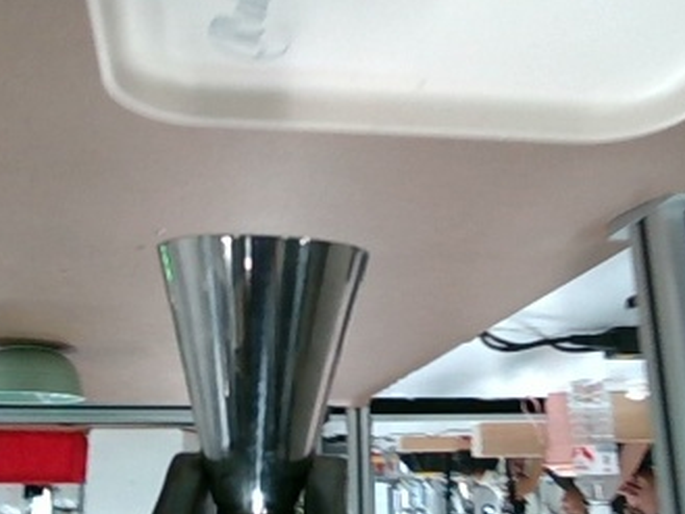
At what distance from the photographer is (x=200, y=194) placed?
0.430m

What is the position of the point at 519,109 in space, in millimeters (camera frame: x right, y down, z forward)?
(72, -60, 329)

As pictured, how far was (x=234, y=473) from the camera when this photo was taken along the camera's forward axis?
0.145 meters

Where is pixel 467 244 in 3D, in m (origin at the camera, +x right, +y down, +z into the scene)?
(0.081, -0.009, 0.534)

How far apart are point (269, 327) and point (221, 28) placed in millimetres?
151

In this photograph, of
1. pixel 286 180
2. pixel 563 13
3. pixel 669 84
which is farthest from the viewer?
pixel 286 180

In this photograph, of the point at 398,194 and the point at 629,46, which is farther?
the point at 398,194

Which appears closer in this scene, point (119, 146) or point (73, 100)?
point (73, 100)

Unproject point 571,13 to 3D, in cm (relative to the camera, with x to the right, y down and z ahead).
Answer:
(7.5, -8.0, 26.4)

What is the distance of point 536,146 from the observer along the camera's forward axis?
373mm

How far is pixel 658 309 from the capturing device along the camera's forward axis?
17.35 inches

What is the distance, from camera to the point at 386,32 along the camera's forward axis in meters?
0.272

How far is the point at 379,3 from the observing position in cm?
25.4

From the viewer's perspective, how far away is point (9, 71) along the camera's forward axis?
0.294m

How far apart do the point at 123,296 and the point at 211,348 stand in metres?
0.547

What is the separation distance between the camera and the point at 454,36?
0.903 ft

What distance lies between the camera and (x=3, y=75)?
0.298 metres

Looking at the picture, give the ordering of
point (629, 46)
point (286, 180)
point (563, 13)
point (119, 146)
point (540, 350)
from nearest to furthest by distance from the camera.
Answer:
point (563, 13), point (629, 46), point (119, 146), point (286, 180), point (540, 350)

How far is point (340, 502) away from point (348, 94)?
0.657ft

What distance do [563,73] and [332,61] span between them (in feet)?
0.289

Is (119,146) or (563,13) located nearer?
(563,13)

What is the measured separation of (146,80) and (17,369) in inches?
27.02

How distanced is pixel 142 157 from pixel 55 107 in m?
0.059
